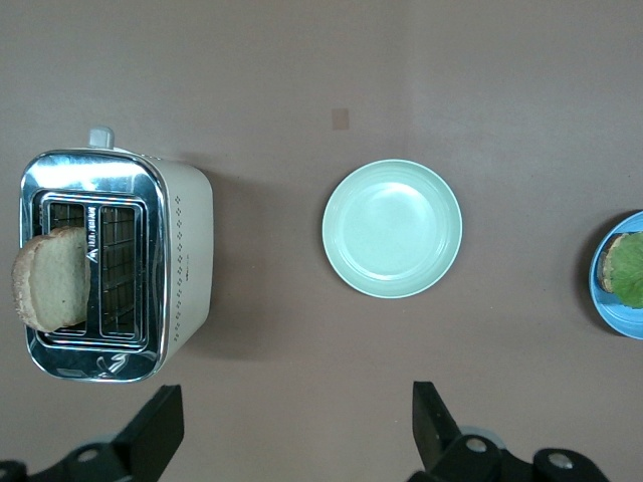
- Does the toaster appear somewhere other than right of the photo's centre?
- yes
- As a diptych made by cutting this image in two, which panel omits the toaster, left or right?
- right
